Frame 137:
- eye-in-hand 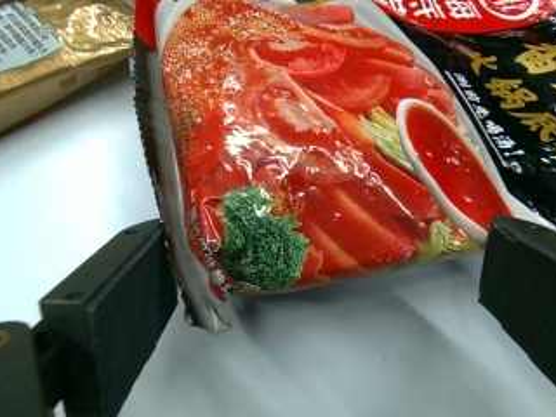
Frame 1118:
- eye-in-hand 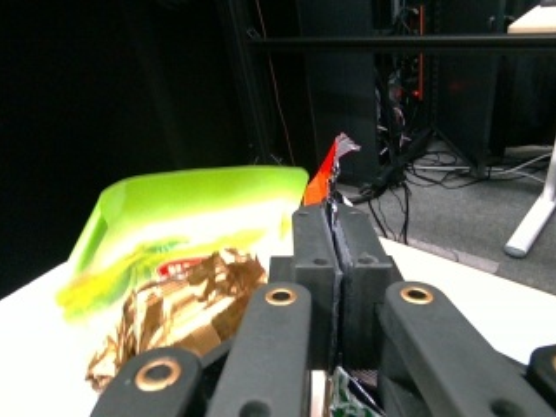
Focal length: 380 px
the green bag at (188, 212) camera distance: 0.23 m.
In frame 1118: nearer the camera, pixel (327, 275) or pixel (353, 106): Pixel (327, 275).
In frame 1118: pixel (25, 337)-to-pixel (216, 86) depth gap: 1.05 m.
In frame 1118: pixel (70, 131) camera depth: 1.12 m.
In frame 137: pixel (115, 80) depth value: 0.17 m.
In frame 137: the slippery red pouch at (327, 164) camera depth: 0.10 m.
